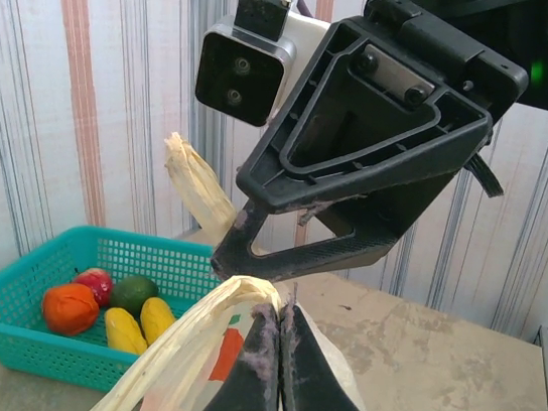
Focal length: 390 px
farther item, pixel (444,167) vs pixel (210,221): pixel (210,221)
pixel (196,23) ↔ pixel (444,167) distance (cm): 81.5
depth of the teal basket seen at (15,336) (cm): 45.3
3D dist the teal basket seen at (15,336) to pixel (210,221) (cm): 43.1
